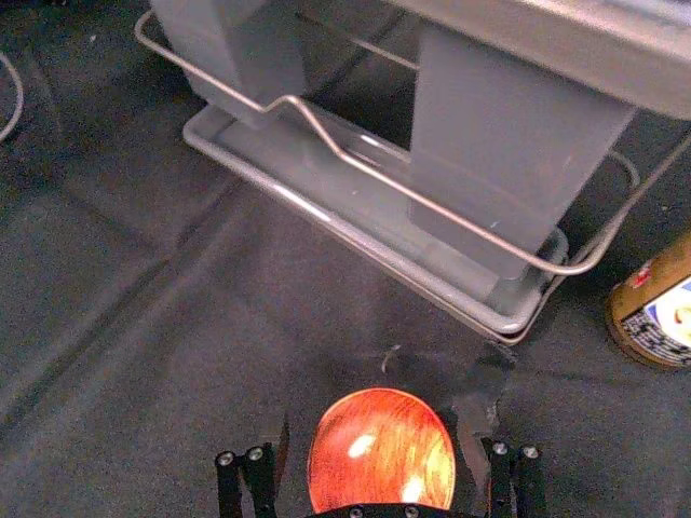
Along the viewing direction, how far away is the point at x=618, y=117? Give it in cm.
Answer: Maybe 10.1 cm.
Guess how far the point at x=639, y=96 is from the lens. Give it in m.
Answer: The camera is 0.083 m from the point at x=639, y=96.
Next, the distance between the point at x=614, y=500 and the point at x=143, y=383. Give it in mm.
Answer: Straight line: 234 mm.
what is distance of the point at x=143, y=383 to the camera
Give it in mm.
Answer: Approximately 223 mm.
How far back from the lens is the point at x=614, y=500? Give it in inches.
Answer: I'd say 7.4 in.
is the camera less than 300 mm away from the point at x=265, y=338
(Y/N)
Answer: Y
